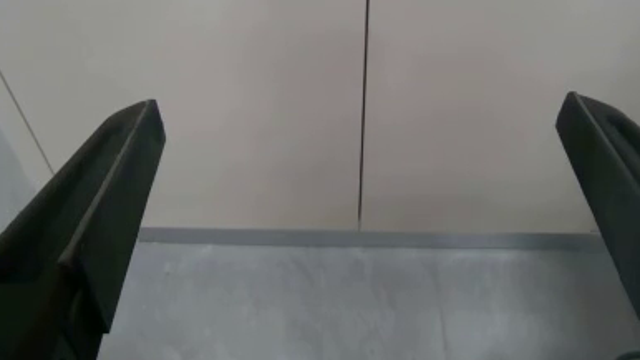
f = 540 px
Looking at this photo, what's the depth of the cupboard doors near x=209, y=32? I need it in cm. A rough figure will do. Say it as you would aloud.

fifty-one centimetres

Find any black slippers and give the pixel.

not in the image

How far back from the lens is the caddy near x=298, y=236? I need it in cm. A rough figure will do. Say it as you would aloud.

not in frame

